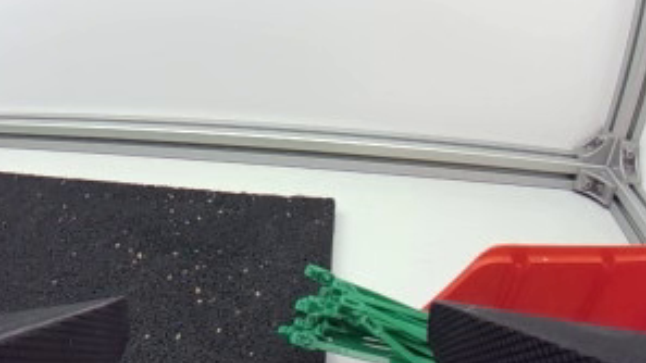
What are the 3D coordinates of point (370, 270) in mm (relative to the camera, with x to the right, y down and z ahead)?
(44, 81, 446)

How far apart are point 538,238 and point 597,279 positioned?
21.4 centimetres

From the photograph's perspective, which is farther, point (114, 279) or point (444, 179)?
point (444, 179)

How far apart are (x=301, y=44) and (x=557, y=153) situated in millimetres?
357

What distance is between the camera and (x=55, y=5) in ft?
1.756

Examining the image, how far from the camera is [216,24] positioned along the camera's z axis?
21.74 inches

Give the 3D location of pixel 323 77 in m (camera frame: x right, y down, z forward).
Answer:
(0.001, -0.125, 0.583)

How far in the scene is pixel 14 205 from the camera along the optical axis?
1.527ft

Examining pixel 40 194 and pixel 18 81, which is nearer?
pixel 40 194

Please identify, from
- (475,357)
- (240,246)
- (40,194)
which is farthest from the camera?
(40,194)

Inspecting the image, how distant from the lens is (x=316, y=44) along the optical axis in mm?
561

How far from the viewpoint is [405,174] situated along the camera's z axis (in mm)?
593

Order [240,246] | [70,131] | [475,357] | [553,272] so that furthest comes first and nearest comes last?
[70,131]
[240,246]
[553,272]
[475,357]

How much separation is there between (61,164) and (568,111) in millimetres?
654

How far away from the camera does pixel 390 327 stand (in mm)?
275

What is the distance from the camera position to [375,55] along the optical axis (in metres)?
0.565

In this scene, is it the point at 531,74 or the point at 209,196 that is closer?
the point at 209,196

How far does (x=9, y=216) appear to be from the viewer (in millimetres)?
449

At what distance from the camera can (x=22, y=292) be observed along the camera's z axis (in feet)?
1.195

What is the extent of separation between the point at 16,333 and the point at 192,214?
42.9 cm

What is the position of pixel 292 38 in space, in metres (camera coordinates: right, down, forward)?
(-0.034, -0.167, 0.558)

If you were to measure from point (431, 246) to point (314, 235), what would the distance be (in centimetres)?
11.9

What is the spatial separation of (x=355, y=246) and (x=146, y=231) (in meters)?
0.201
